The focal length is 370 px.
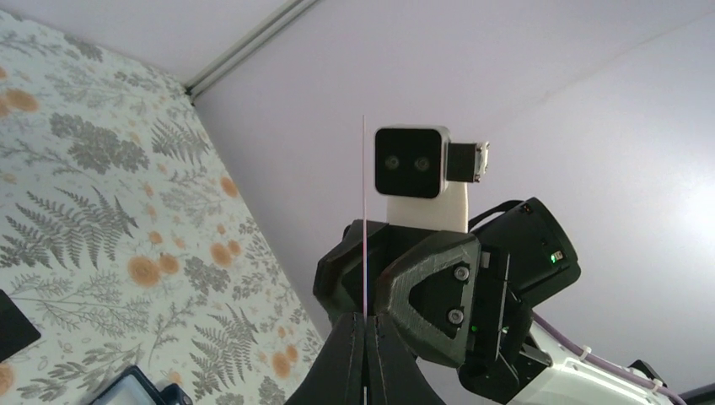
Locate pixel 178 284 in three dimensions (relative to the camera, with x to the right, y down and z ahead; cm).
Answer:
(-23.6, 10.9, 47.3)

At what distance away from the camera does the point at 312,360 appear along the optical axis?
63.8 cm

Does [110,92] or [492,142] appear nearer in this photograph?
[110,92]

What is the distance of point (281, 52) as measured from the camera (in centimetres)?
76.8

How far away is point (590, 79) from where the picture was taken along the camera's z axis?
0.636 m

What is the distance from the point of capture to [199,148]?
687 millimetres

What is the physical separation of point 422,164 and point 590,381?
10.17 inches

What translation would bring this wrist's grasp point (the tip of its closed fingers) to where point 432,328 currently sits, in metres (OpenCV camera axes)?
(0.030, 0.021, 0.063)

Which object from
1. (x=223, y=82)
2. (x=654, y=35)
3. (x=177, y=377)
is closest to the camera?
(x=177, y=377)

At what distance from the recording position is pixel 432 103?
2.307 feet

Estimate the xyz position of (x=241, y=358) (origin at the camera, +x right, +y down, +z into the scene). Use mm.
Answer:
(-162, 216, 500)

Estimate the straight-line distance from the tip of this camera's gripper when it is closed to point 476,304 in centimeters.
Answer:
12.4

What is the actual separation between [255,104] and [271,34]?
0.149 m

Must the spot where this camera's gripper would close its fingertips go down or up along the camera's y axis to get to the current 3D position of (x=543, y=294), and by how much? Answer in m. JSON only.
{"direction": "down", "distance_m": 0.035}

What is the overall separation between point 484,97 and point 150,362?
655 mm

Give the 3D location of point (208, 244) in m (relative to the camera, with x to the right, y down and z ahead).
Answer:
(-0.234, 0.067, 0.567)

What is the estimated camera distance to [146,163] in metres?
0.541

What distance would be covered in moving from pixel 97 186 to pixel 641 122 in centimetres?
83.3

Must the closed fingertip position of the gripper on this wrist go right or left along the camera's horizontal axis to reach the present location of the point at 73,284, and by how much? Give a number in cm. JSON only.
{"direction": "left", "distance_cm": 28.5}

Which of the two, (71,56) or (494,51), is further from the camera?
(494,51)

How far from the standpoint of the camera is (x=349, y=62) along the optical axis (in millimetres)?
736

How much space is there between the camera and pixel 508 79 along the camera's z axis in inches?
26.35

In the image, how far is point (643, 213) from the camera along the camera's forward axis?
626 millimetres

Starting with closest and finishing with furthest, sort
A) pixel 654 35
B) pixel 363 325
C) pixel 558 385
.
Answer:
pixel 363 325
pixel 558 385
pixel 654 35

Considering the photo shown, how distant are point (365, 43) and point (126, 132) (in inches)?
18.02

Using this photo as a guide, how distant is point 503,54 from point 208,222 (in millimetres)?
601

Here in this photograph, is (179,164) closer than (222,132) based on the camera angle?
Yes
